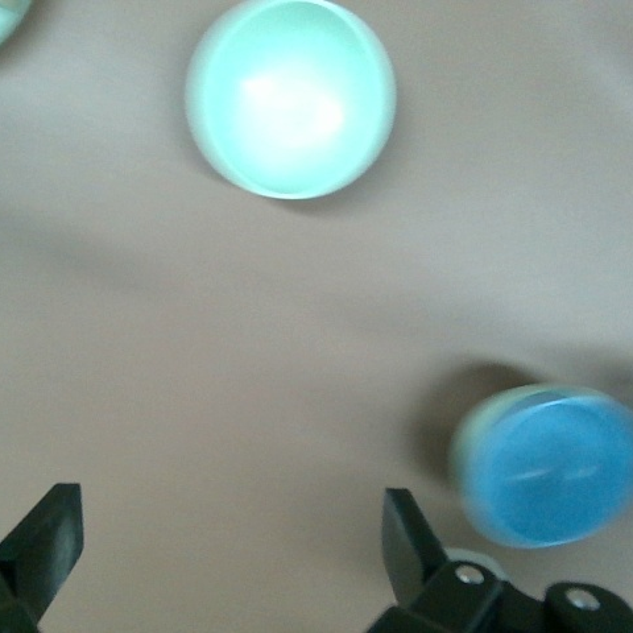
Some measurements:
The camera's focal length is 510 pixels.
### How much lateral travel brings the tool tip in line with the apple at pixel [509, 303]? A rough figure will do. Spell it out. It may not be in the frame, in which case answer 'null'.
null

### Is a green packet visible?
no

